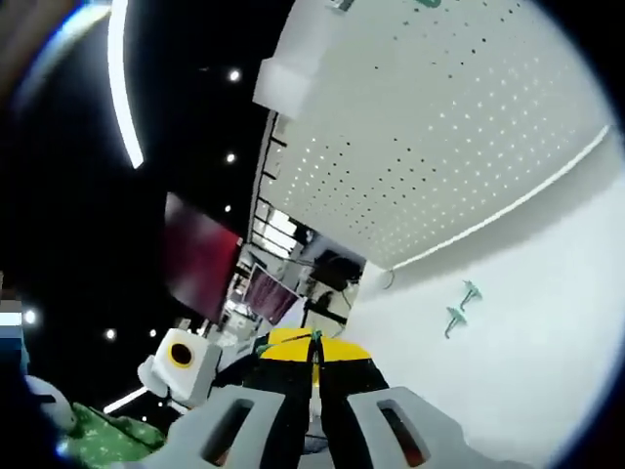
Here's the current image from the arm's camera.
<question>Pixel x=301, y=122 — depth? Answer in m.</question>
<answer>0.29 meters</answer>
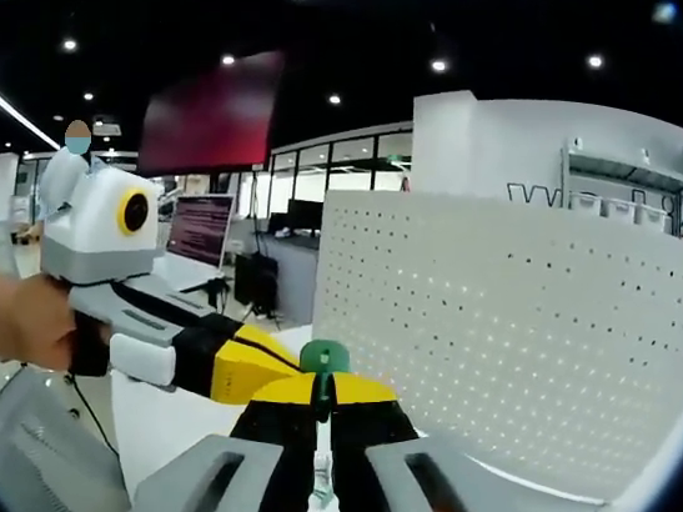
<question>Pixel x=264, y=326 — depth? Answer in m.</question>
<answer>2.33 meters</answer>
